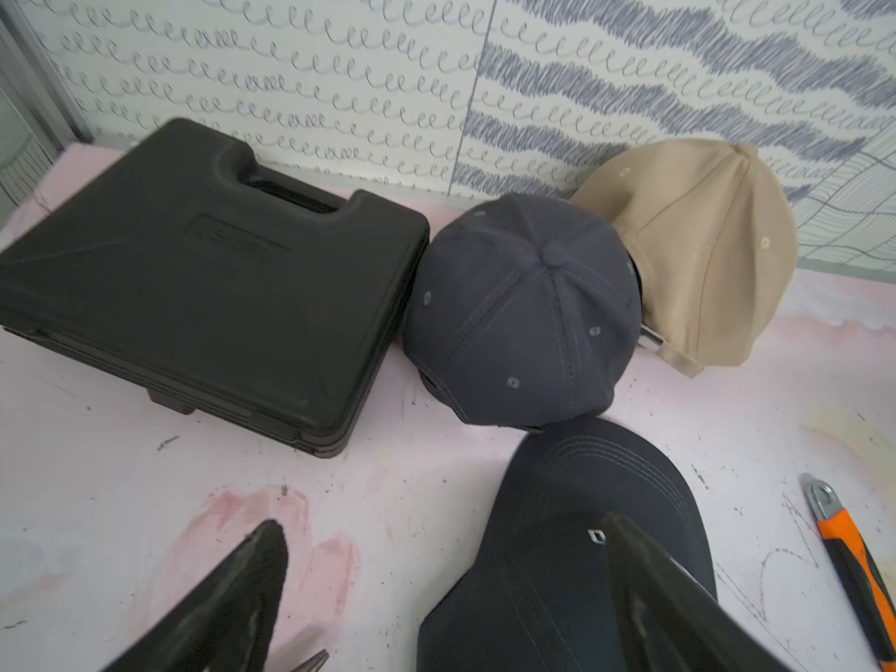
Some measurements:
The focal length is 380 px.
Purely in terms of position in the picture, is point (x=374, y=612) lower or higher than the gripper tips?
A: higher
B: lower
B
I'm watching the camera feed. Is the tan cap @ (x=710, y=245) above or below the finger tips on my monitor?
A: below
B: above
B
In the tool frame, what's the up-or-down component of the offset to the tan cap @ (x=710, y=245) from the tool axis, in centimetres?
up 1.0 cm
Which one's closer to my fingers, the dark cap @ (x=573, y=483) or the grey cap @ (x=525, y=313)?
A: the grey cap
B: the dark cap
A
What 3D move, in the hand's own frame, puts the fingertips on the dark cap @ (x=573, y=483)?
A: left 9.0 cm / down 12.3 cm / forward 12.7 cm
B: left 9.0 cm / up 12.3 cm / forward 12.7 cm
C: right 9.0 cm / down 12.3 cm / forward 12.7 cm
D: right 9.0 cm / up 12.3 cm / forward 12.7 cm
C
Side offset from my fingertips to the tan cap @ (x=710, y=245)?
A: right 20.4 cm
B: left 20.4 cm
A
